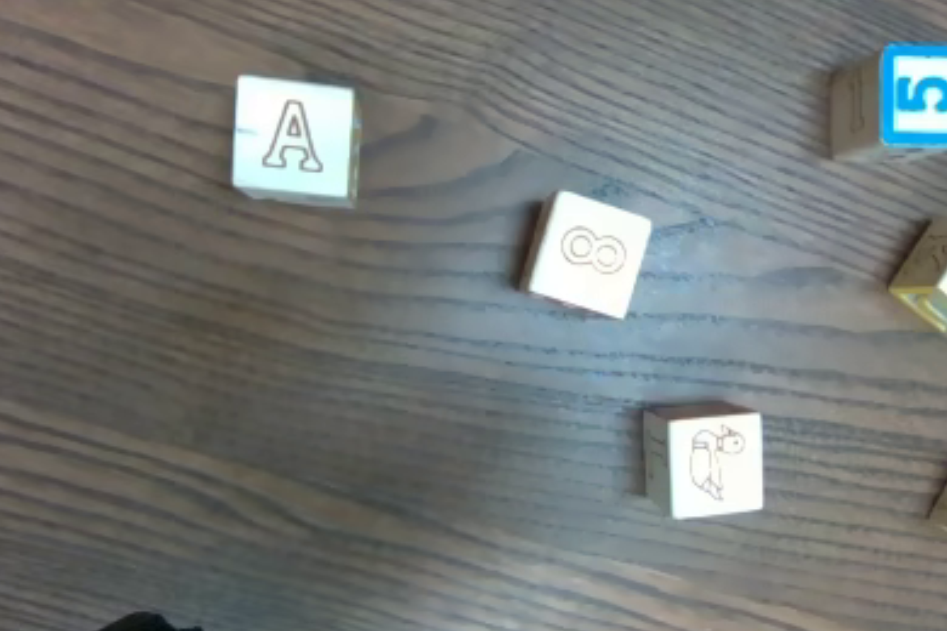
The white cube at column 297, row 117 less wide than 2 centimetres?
Nope
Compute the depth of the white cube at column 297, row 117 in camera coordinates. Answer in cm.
21.0
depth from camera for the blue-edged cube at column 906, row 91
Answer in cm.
23.8
